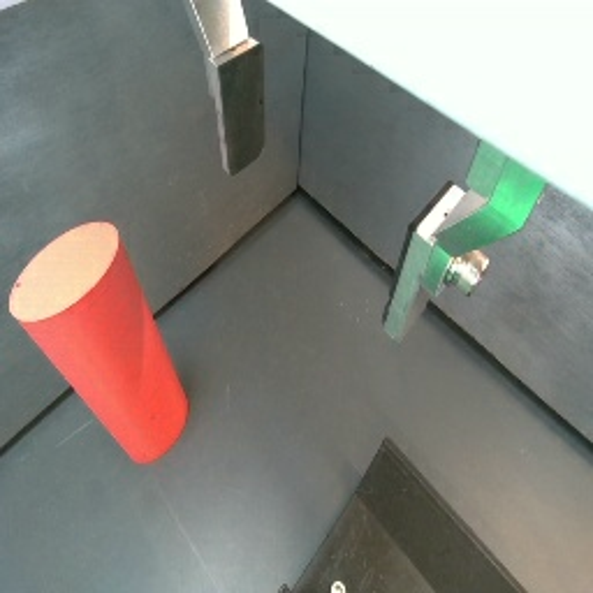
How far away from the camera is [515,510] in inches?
10.33

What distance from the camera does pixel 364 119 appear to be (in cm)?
37.1

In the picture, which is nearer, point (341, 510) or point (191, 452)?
point (341, 510)

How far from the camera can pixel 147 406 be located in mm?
239

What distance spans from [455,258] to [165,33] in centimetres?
32.5

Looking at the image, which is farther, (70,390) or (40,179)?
(70,390)

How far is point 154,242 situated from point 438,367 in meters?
0.268

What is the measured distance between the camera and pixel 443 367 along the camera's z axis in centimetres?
31.6

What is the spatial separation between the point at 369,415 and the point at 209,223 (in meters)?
0.202

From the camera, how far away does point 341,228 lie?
1.286 feet

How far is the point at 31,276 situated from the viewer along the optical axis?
17.1 cm

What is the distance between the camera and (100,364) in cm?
19.2

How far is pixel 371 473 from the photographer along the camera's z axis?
255mm

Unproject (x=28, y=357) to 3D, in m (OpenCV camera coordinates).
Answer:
(-0.207, 0.035, 0.285)

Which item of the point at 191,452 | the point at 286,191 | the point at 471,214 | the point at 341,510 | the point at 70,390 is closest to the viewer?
the point at 471,214

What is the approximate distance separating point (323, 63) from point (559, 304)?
0.947ft

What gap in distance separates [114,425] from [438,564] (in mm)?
221

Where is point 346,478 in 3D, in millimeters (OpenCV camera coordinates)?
(43, 102, 275)

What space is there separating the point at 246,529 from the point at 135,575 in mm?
78

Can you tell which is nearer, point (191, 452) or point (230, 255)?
point (191, 452)

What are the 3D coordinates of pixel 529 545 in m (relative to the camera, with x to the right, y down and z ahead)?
(0.168, 0.130, 0.252)

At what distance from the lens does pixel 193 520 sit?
0.860ft

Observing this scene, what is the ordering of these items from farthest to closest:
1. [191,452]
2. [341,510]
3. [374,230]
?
1. [374,230]
2. [191,452]
3. [341,510]
